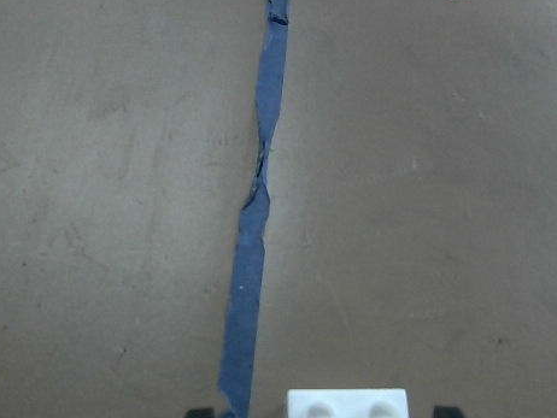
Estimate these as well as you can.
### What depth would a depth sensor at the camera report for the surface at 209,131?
20.7 centimeters

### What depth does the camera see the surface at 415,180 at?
19.8 centimeters

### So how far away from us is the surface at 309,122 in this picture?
21.0 centimeters

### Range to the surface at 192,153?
20.3 centimeters

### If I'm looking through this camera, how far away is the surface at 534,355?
16.9 centimeters

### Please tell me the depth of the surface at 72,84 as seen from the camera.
21.7 centimeters

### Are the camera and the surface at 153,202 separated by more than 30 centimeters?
No

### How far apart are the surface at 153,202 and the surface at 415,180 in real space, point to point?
9.2 centimeters

